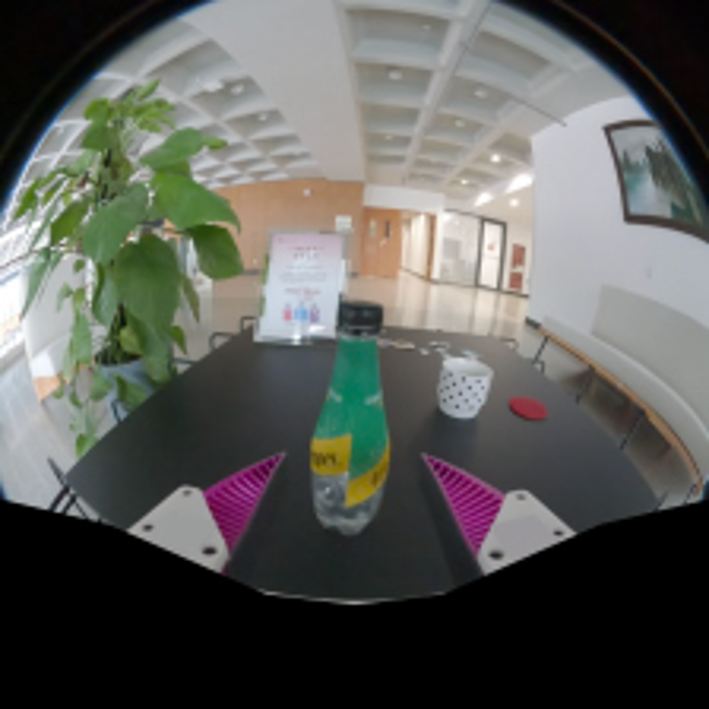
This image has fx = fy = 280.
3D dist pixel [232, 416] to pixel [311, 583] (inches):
11.4
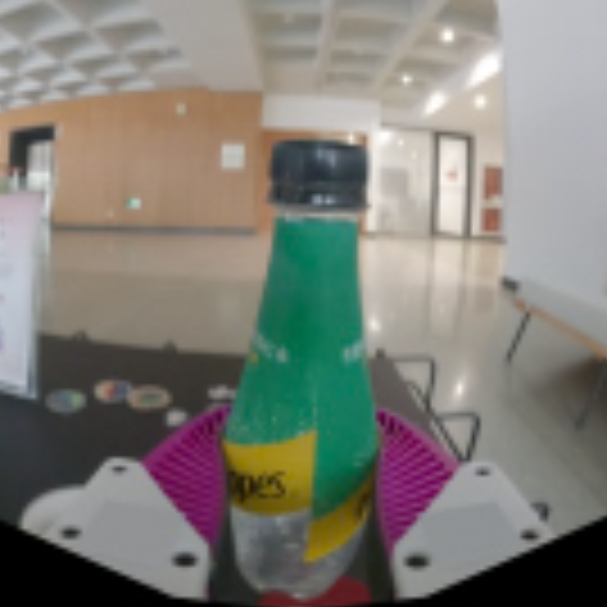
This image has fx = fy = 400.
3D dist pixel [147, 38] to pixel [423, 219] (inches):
232.7
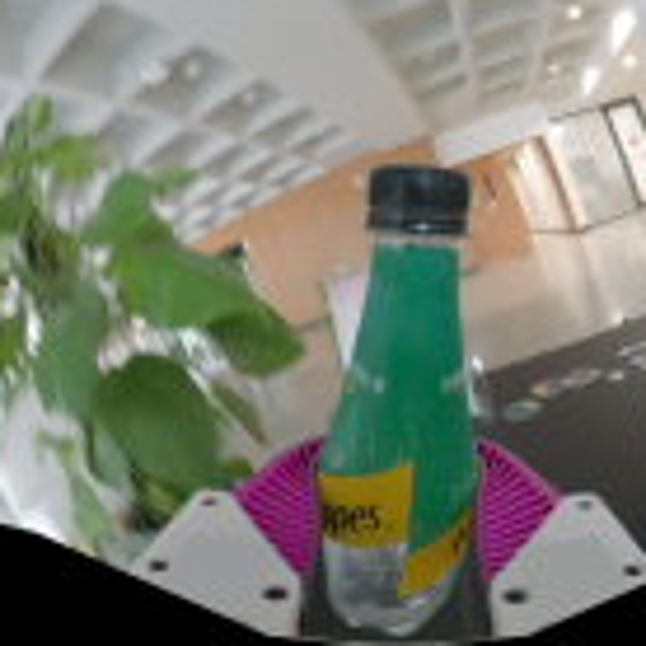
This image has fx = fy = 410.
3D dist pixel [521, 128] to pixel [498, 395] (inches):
297.9
